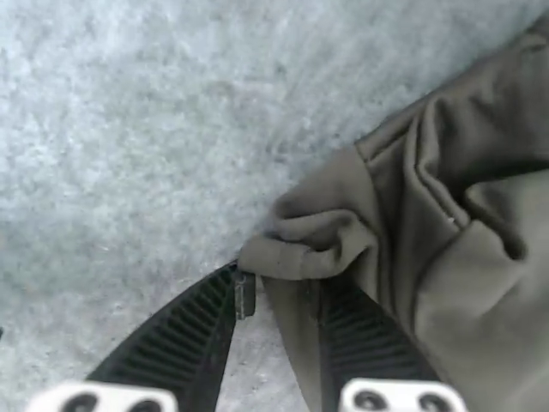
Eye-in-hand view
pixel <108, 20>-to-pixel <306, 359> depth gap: 3.2 centimeters
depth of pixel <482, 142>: 12.4 centimeters
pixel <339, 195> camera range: 12.8 centimeters
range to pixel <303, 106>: 11.9 centimeters
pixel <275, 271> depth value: 12.2 centimeters
